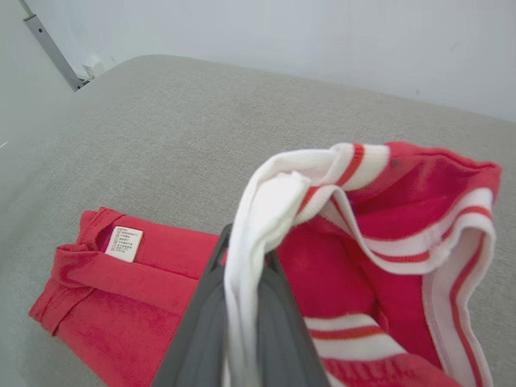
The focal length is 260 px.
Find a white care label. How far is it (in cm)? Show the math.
Pixel: (126, 237)
Opposite edges: (118, 258), (129, 228)
Apparent size = √((129 − 118)² + (258 − 228)²) = 32 px
True size ≈ 2.8 cm
Distance from the camera = focal length × true size / apparent size = 260 × 2.8 / 32 = 22.8 cm
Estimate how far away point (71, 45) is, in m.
1.007
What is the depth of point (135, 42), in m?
0.874
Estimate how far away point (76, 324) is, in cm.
21.6
